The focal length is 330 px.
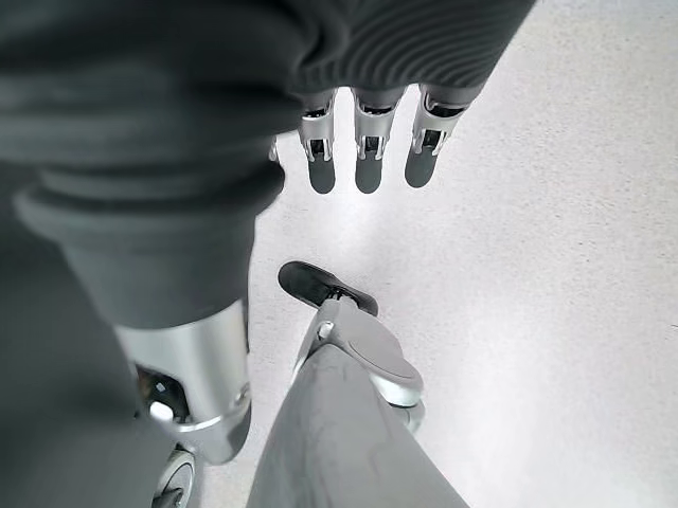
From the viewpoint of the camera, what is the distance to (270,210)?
60.3 centimetres

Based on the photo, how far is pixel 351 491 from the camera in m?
0.108

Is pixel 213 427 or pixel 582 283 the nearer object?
pixel 213 427

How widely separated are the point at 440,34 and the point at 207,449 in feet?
0.423

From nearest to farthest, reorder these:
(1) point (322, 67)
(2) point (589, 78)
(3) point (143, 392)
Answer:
(1) point (322, 67)
(3) point (143, 392)
(2) point (589, 78)

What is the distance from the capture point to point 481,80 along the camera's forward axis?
0.322 ft

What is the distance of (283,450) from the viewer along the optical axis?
0.442 ft

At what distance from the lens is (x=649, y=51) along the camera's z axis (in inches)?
19.99

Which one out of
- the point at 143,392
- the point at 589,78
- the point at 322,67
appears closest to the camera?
the point at 322,67

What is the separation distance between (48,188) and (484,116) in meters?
0.633

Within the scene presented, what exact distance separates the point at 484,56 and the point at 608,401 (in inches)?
27.81

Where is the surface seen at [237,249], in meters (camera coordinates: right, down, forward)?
(-0.018, -0.005, 0.071)

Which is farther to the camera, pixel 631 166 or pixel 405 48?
pixel 631 166

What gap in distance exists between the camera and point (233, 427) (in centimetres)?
10.6

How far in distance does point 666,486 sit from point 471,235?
548 millimetres

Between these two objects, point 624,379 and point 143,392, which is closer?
point 143,392

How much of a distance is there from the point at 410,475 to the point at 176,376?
84 millimetres

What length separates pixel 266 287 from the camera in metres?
0.622

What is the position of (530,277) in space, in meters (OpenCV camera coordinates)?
(0.346, 0.012, 0.562)

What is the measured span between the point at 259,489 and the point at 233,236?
111mm

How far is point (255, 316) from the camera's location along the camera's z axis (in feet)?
2.073

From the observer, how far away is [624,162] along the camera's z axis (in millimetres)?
527

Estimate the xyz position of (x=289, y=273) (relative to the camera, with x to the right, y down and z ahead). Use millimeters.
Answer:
(-58, 5, 591)
